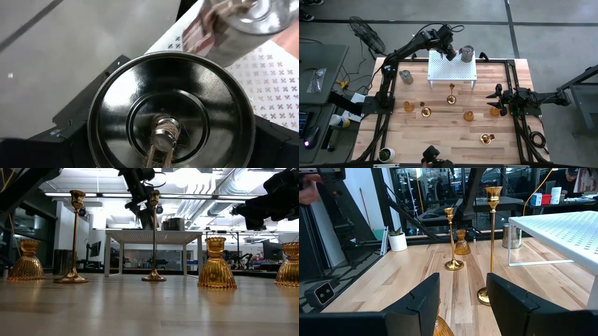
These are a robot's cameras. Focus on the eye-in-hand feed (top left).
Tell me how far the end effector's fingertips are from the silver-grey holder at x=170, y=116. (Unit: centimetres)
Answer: 2.2 centimetres
